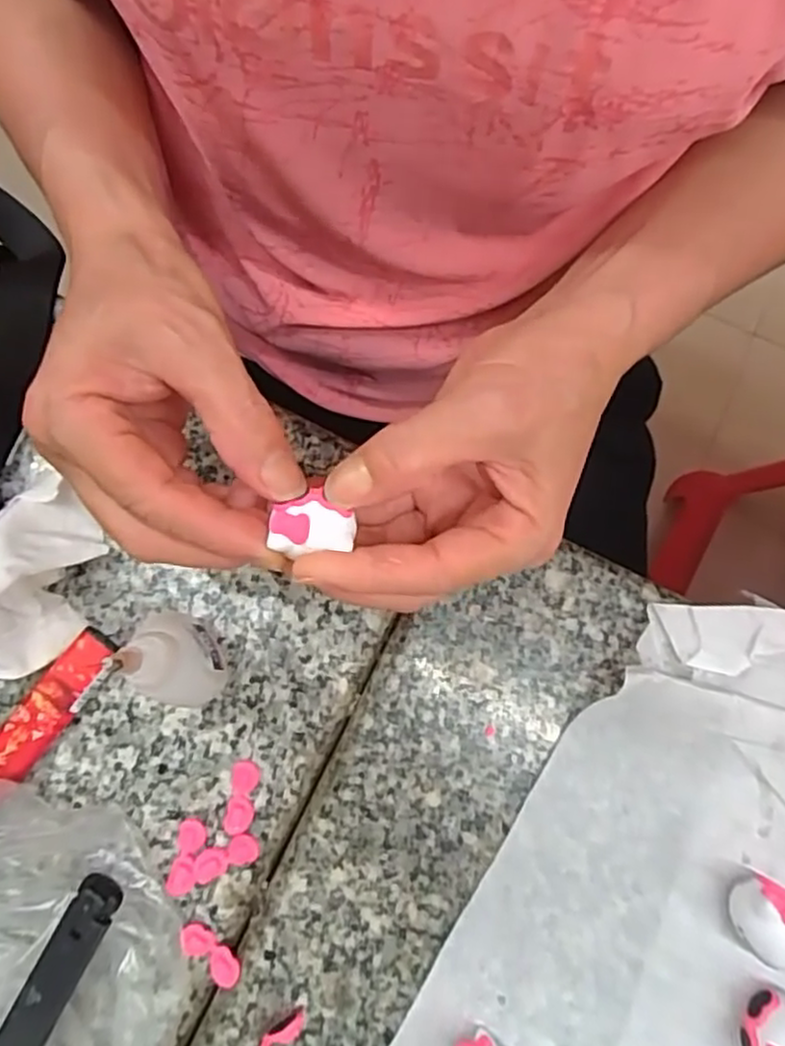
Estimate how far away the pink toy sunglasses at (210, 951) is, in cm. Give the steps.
Opposite edges: (183, 926), (238, 981)
Real size ~ 2.7 cm
Apparent size = sqrt((238 - 183)**2 + (981 - 926)**2) = 78 px
Focal length ~ 690 px
Distance = focal length * real size / apparent size = 690 * 2.7 / 78 = 23.9 cm
